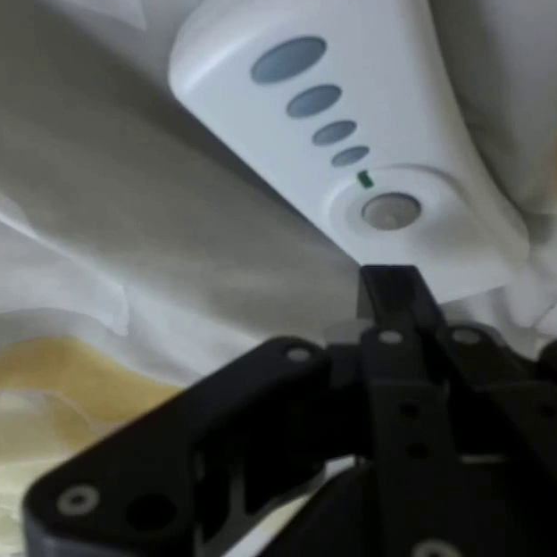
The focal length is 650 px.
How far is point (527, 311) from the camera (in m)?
0.242
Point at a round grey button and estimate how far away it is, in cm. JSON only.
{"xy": [391, 212], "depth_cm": 17.3}
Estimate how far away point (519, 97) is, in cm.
16.8
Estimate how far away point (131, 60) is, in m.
0.165
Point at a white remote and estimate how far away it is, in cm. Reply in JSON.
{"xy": [396, 93], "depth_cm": 14.5}
